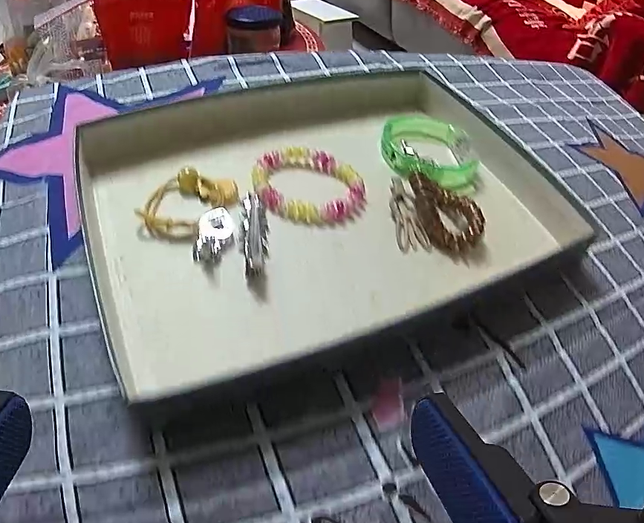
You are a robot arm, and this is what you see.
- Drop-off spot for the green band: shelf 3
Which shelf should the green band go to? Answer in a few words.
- Shelf 3
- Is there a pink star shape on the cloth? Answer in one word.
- Yes
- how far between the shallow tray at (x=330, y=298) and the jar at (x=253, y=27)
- 599 mm
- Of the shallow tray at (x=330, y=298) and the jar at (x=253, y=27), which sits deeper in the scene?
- the jar
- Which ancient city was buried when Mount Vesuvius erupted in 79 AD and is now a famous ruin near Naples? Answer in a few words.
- Pompeii
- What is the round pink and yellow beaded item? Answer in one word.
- Bracelet
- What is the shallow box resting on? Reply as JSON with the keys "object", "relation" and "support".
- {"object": "shallow box", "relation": "on", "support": "checked cloth"}
